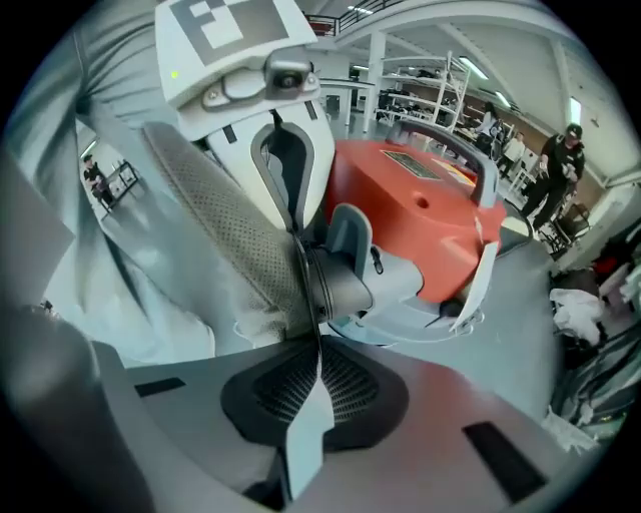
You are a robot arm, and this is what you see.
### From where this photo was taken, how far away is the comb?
No comb in view, so I can't say.

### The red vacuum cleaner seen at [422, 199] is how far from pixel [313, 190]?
3.6in.

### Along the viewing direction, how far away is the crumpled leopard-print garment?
I don't see the crumpled leopard-print garment anywhere in the frame.

